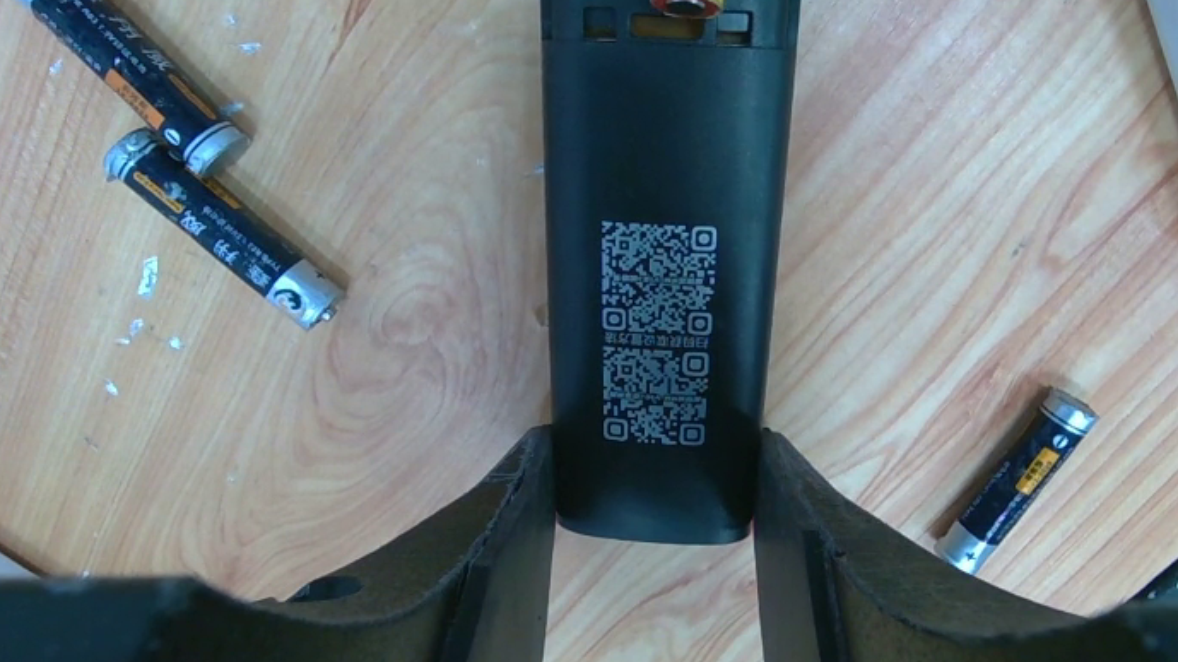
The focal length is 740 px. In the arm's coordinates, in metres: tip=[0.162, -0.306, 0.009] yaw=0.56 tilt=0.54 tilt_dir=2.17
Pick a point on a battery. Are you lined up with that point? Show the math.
Battery: at (125, 59)
Where the gripper would land: (657, 438)
Offset right in the image ≈ -0.086 m
Offset up in the image ≈ 0.070 m
Image right, in the arm's axes = (cos(yaw), sin(yaw)) = (cos(0.56), sin(0.56)) = (0.847, 0.531)
Image up, in the arm's axes = (-sin(yaw), cos(yaw)) = (-0.531, 0.847)
Move = offset right × image right + offset up × image up = -0.086 × (0.847, 0.531) + 0.070 × (-0.531, 0.847) = (-0.110, 0.014) m
Target = tip + move = (0.162, -0.306) + (-0.110, 0.014) = (0.052, -0.292) m
Length of the move = √((-0.110)² + 0.014²) = 0.111 m
Lined up (within 0.02 m)? 0.111 ≥ 0.02, so no
